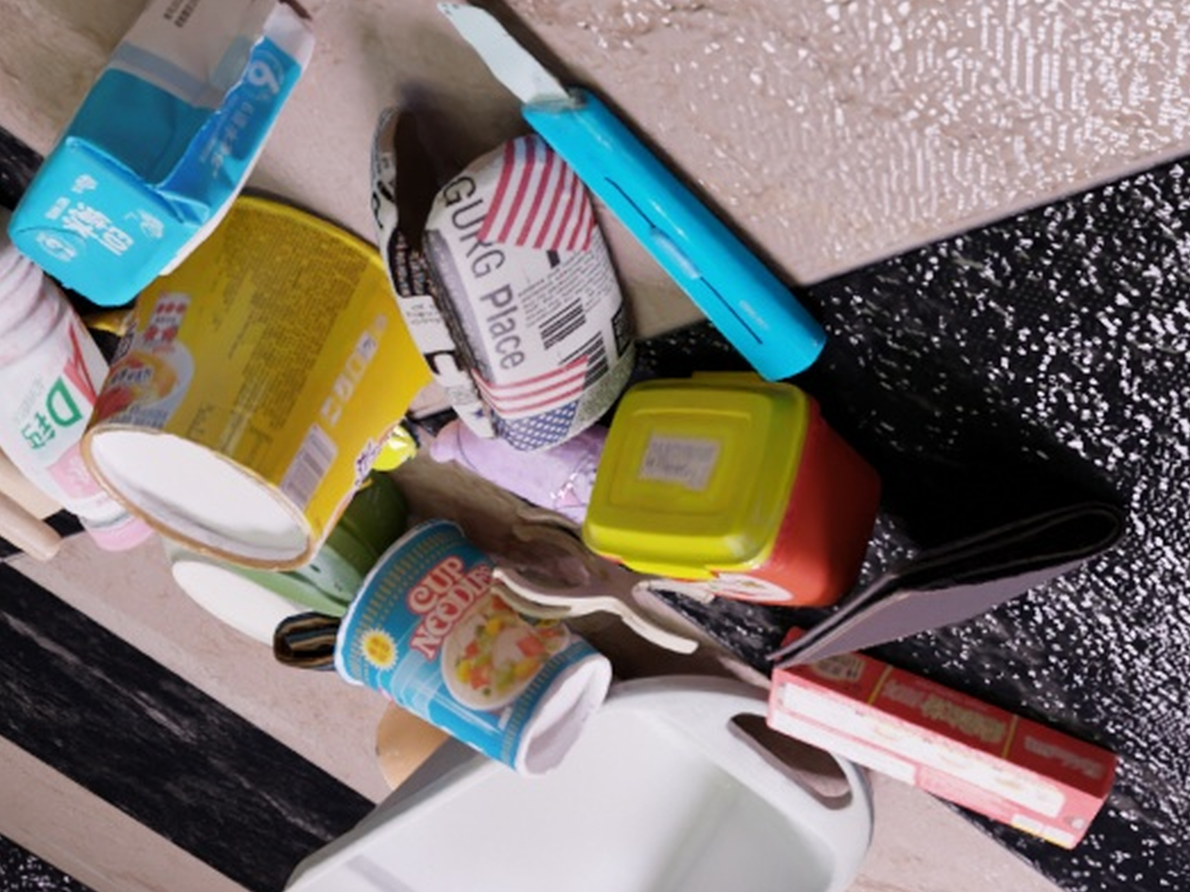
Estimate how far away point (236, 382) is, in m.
0.823
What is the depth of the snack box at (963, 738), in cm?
96.7
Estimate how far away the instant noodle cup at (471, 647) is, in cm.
102.5
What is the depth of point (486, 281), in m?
0.722
